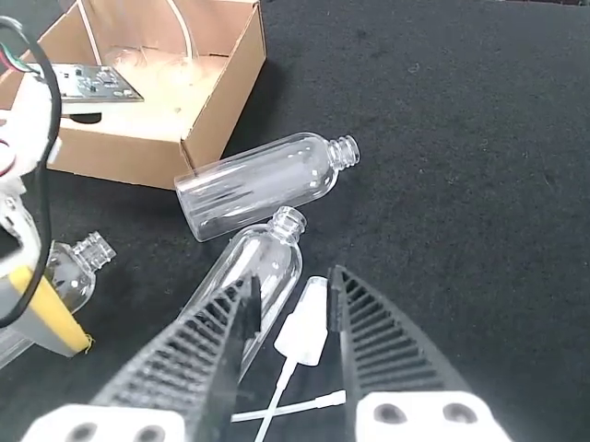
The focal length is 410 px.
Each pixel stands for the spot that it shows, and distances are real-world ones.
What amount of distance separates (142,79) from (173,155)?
0.134 meters

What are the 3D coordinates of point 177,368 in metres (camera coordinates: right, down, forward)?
(-0.028, 0.032, 0.092)

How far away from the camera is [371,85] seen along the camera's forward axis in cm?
31.2

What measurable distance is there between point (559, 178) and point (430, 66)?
12.5 centimetres

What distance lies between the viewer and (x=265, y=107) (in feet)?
1.009

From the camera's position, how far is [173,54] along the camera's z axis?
1.136 ft

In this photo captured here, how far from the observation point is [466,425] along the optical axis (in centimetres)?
7.3

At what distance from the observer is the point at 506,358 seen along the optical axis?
205 millimetres

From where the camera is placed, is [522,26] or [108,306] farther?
[522,26]

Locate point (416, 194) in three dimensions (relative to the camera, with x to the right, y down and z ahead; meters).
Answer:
(0.071, -0.017, 0.258)

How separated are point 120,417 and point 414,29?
0.352 metres

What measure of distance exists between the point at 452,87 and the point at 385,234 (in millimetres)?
135

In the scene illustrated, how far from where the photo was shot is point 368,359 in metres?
0.095

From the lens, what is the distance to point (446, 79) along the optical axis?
309 millimetres

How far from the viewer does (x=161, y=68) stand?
0.338 meters

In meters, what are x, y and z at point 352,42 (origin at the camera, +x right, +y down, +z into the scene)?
(0.041, -0.146, 0.340)

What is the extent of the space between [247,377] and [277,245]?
0.224 ft

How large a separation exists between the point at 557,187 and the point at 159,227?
24.6cm

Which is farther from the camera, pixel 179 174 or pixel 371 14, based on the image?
pixel 371 14

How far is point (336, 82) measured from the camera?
31.7cm

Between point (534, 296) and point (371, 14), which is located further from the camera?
point (371, 14)
